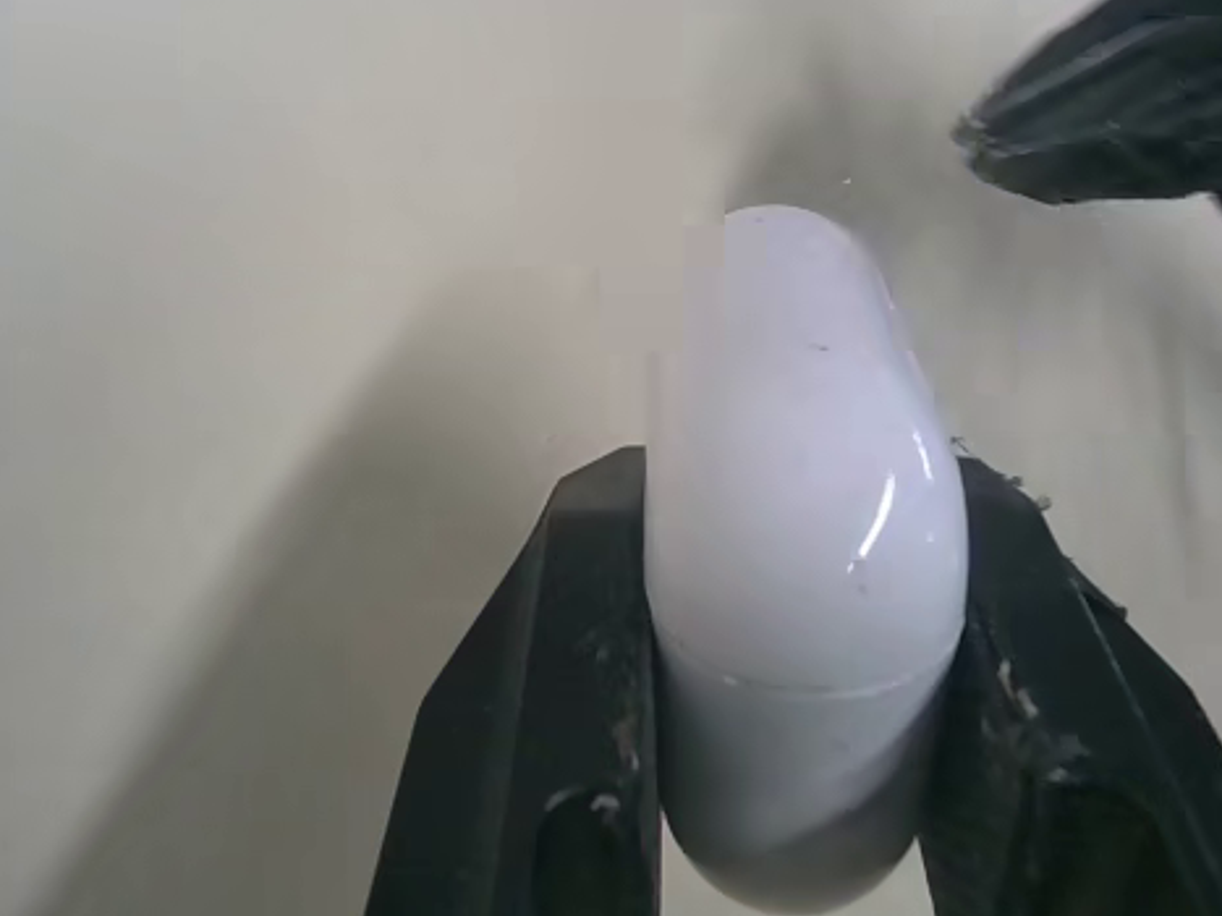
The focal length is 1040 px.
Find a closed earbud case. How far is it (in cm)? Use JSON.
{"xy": [804, 553], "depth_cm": 5.9}
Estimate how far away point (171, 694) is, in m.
0.106
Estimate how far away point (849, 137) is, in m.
0.267
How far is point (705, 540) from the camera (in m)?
0.062
